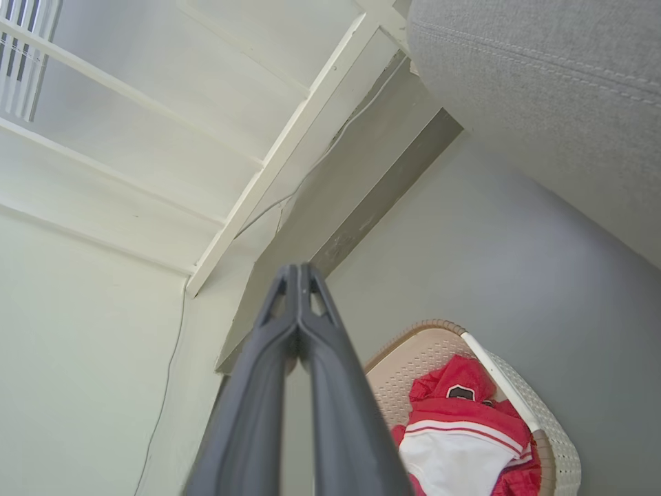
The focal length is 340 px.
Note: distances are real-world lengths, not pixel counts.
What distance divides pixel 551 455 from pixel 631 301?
21.9 centimetres

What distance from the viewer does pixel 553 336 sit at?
44.6 centimetres

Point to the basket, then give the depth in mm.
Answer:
(555, 441), 311 mm

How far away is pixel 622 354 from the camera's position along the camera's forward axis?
1.280 ft

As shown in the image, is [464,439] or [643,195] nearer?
[643,195]

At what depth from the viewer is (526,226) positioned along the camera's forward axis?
527 mm

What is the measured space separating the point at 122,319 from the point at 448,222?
2.779 ft

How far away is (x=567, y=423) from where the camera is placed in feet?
1.31

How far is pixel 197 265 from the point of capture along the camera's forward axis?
0.94 meters

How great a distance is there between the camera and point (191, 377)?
3.181ft

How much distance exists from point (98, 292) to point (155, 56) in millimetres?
627

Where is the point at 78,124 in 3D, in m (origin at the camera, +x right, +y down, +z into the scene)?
(-0.668, -0.331, 0.808)

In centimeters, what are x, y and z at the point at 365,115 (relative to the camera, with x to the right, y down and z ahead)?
(9.0, -34.2, 88.5)

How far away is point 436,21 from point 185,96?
0.74 m

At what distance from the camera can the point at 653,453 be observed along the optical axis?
341 mm

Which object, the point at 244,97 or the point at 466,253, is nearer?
the point at 466,253

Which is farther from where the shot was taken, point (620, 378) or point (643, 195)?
point (620, 378)

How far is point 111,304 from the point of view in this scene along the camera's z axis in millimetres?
847
